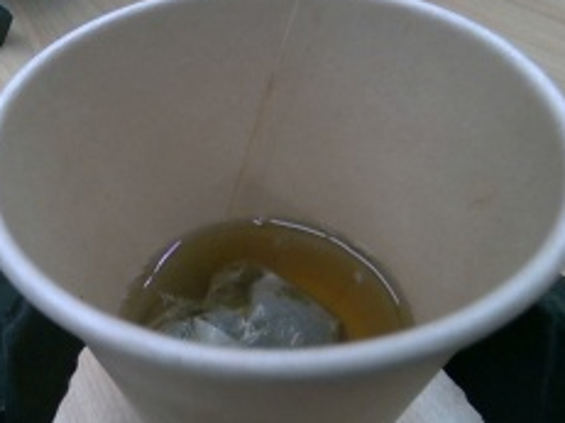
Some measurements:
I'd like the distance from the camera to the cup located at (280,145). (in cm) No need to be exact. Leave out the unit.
11

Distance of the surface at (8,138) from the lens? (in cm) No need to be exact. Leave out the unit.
7

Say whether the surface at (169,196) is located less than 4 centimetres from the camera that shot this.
No.

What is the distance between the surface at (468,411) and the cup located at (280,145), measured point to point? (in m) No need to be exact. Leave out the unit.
0.08

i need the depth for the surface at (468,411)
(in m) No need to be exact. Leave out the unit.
0.13

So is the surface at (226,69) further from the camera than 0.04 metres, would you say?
Yes.

